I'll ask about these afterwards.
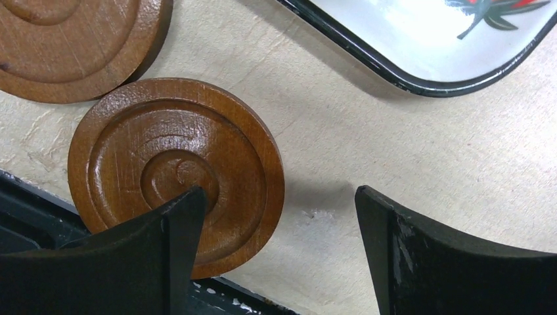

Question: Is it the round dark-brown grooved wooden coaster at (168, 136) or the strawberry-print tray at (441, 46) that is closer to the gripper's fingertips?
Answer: round dark-brown grooved wooden coaster

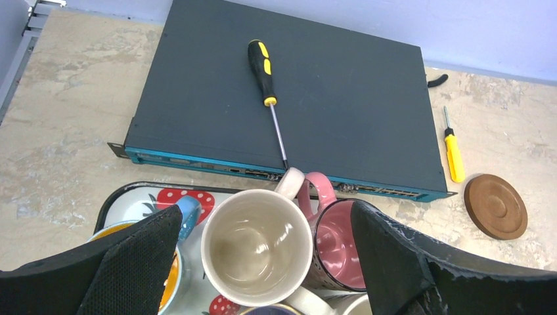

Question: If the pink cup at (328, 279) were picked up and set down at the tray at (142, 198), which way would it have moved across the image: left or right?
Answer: left

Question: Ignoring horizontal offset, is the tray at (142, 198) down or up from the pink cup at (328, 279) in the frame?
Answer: up

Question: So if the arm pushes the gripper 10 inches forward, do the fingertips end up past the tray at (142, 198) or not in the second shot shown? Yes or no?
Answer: yes

